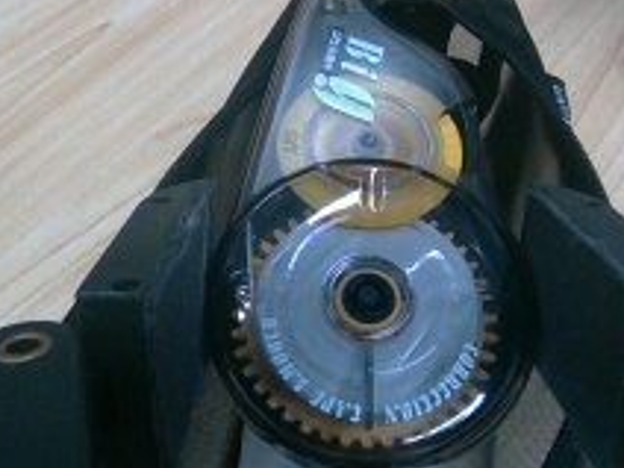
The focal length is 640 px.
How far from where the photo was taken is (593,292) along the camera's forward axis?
3.23 inches

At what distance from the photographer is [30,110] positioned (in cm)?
22.8

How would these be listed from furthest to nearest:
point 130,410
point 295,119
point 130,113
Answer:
point 130,113 > point 295,119 > point 130,410

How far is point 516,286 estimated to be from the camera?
0.094 metres

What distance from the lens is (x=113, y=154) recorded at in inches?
8.63

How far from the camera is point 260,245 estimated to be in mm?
93

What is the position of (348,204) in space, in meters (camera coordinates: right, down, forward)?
(0.005, -0.004, 0.093)

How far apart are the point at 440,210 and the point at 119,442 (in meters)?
0.053

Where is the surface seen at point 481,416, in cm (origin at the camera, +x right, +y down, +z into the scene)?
(2.3, 2.5, 8.8)

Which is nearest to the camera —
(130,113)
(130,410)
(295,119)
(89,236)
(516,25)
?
(130,410)

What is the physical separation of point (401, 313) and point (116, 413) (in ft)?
0.131

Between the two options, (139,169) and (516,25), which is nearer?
(516,25)

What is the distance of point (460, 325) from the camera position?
0.297 ft

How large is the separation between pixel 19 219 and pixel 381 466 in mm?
163

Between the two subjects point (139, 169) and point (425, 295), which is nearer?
point (425, 295)

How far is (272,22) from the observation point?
0.822 ft

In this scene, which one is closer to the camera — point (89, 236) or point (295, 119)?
point (295, 119)

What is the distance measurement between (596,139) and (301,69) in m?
0.155

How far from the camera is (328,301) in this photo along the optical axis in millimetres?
91

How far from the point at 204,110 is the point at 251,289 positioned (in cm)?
14.9

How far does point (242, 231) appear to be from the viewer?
0.308 feet

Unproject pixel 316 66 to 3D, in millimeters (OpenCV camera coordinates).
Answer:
(1, -28, 105)

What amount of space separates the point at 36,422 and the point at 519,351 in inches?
2.51
